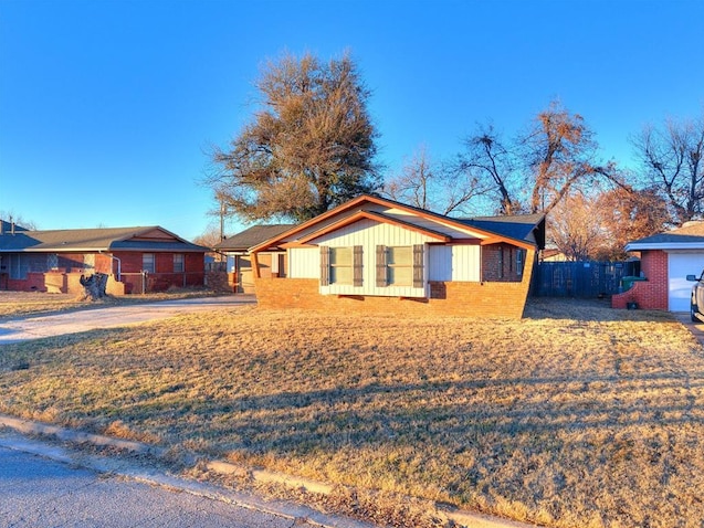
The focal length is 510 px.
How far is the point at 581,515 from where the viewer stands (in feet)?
11.1

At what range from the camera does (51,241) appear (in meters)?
29.3

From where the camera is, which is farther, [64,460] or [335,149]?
[335,149]

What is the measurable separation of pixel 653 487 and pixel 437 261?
10.7 meters

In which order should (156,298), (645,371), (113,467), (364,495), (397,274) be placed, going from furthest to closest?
(156,298), (397,274), (645,371), (113,467), (364,495)

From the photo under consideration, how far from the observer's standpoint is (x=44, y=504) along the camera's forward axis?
12.3ft

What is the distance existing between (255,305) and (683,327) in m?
12.5

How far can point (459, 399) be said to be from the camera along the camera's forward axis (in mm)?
6007

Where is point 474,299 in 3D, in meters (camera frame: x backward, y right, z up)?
(-13.38, 3.20, -0.93)

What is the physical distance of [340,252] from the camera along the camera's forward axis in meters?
14.9

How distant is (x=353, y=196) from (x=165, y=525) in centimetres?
2332

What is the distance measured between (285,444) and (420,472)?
1331 millimetres

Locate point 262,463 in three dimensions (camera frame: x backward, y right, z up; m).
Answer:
(-4.36, -0.76, -1.69)

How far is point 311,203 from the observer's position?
2575 cm

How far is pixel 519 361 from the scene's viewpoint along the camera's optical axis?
7884 millimetres

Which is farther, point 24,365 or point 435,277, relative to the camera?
point 435,277

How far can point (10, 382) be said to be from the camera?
7.26 metres

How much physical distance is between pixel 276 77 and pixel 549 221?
20.2 m

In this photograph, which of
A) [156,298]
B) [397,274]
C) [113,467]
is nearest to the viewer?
[113,467]

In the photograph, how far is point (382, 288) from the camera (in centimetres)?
1426

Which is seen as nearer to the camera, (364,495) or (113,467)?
(364,495)

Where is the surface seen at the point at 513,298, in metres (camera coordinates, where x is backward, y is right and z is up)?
(-12.85, 4.04, -0.87)

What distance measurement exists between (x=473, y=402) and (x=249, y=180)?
2269 cm
